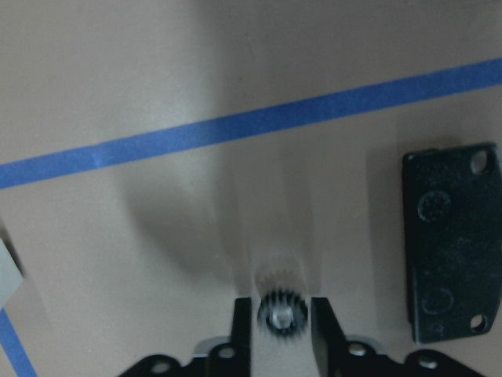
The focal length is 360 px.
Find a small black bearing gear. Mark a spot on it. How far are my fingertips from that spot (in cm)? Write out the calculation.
Where the fingertips would meet: at (281, 320), depth ≈ 16.0 cm
Small black bearing gear: at (283, 310), depth ≈ 15.2 cm
Forward = object depth − fingertip depth = 15.2 − 16.0 = -0.8 cm
Right of the fingertips ≈ 0.0 cm
Down from the fingertips ≈ -0.7 cm
Distance = √(forward² + right² + down²) = √((-0.8)² + 0.0² + (-0.7)²) = 1.1 cm
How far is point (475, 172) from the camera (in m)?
0.144
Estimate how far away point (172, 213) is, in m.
0.155
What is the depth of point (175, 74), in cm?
13.8
